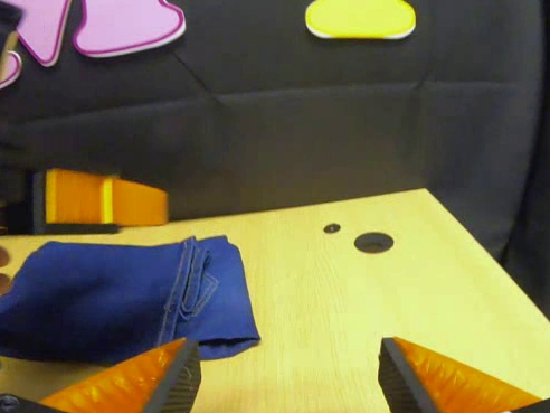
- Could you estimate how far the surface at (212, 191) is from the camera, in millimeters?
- It's about 556 millimeters away.
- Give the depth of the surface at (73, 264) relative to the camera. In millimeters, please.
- The camera is 445 millimeters from the surface at (73, 264).
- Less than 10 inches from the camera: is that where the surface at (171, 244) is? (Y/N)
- N.
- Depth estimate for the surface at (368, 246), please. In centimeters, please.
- I'd estimate 46.6 centimeters.
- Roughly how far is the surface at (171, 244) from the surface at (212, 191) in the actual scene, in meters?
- It's about 0.116 meters.
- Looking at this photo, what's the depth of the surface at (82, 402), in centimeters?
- It's about 8.4 centimeters away.
